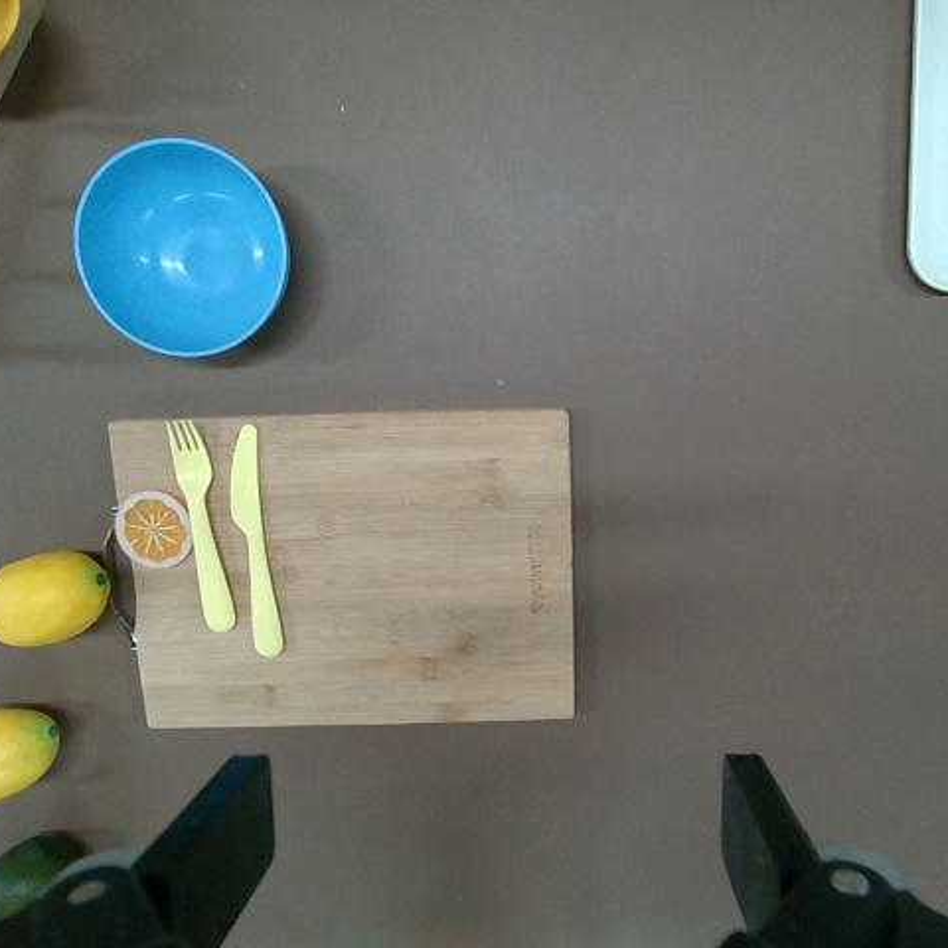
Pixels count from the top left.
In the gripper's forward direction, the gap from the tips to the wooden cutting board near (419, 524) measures 397 mm.
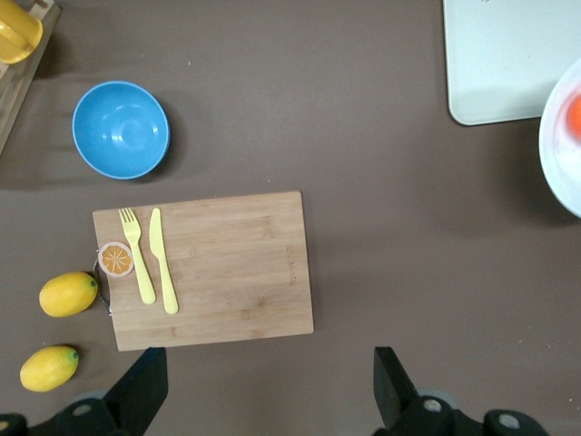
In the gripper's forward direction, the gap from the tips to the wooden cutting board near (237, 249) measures 399 mm.
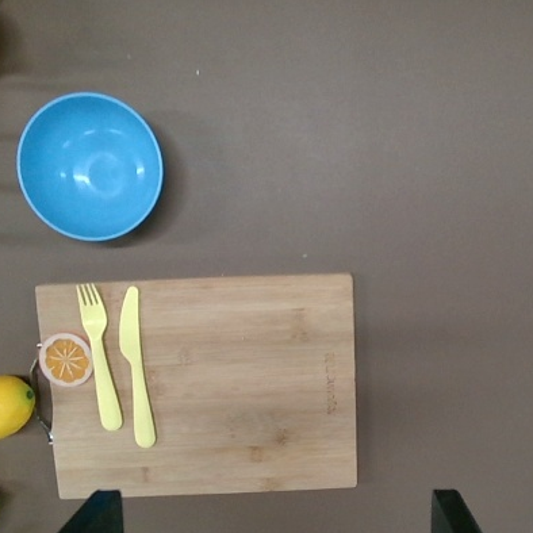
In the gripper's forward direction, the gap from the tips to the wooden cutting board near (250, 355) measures 391 mm.
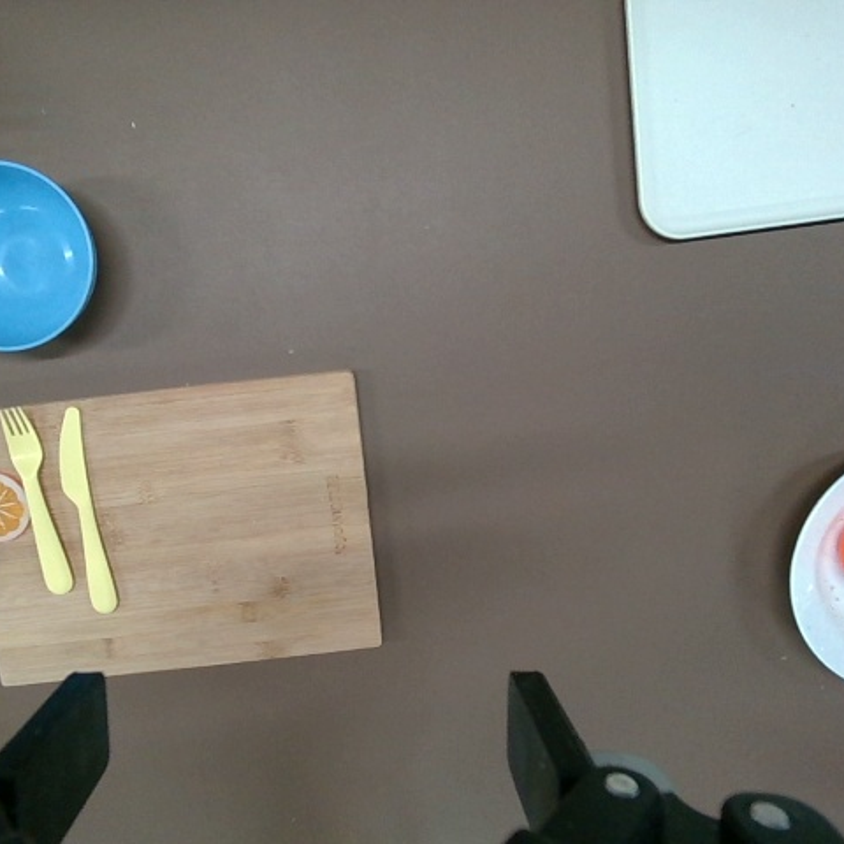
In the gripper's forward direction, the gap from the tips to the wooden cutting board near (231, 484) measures 396 mm.
